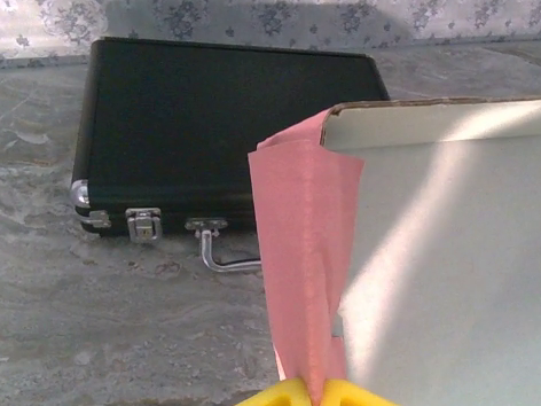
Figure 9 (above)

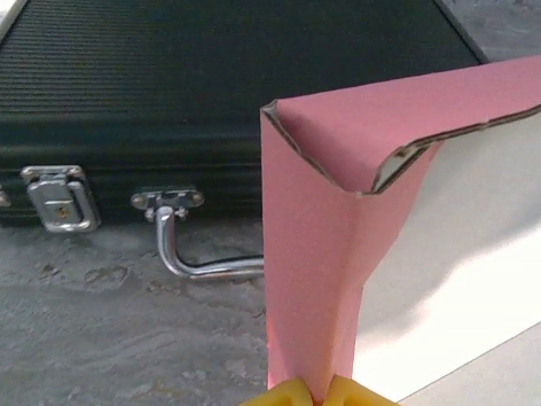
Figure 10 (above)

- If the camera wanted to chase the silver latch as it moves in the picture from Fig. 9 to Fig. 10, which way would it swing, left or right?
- left
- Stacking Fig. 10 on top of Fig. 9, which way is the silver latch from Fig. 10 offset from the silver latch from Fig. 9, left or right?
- left
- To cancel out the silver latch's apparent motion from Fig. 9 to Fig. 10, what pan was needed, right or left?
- left
